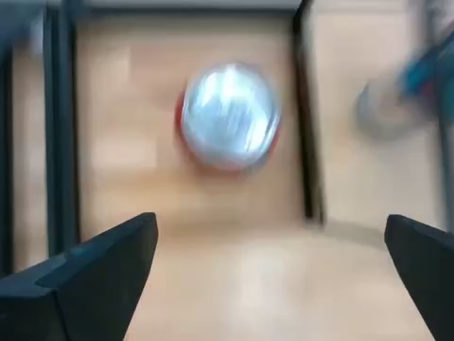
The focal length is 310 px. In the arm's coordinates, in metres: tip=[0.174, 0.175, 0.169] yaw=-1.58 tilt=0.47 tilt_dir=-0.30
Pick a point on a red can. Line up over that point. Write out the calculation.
Red can: pixel (227, 119)
Spot straight below the gripper: (228, 214)
Offset right in the picture ≈ -0.012 m
Offset up in the picture ≈ 0.053 m
Picture right, in the arm's axes = (cos(yaw), sin(yaw)) = (cos(-1.58), sin(-1.58)) = (-0.009, -1.000)
Picture up, in the arm's axes = (-sin(yaw), cos(yaw)) = (1.000, -0.009)
Move = offset right · picture right + offset up · picture up = -0.012 · (-0.009, -1.000) + 0.053 · (1.000, -0.009) = (0.053, 0.012) m
Goal = tip + move = (0.174, 0.175) + (0.053, 0.012) = (0.227, 0.187) m
Distance to move = √(0.053² + 0.012²) = 0.054 m
Lined up before moving (within 0.02 m)? 0.054 ≥ 0.02, so no
